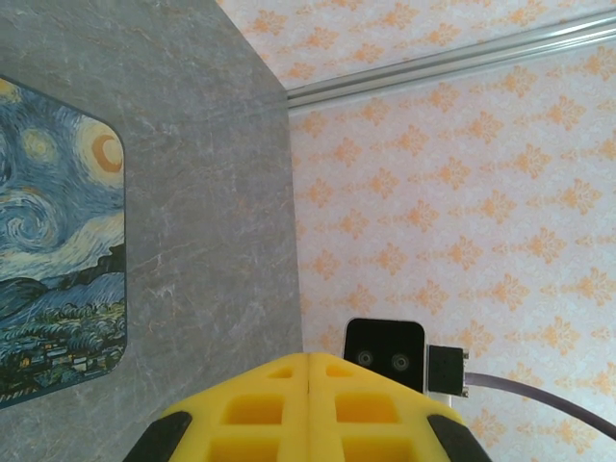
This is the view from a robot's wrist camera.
Q1. I want the depth gap: how far behind the spot at (200,418) is the spot at (480,276) (cm)?
A1. 57.1 centimetres more distance.

Q2. What's the depth to the spot at (562,348) (cm)?
A2. I'd say 58.4 centimetres.

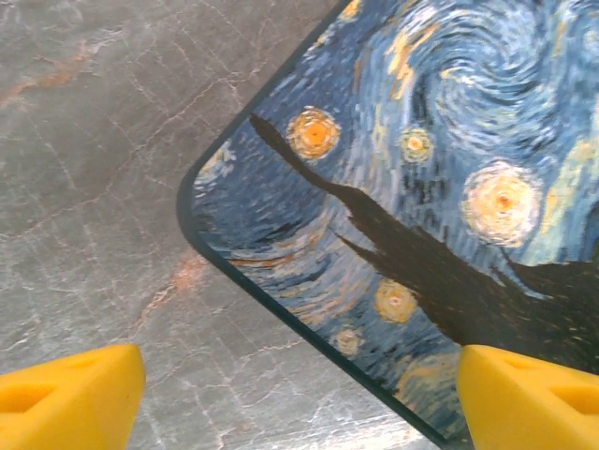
Q3. I want the depth gap: how far behind the spot at (372,156) is the spot at (156,103) (cm)?
A3. 5.6 centimetres more distance.

Q4. What's the depth to the spot at (21,170) (cm)?
A4. I'd say 15.1 centimetres.

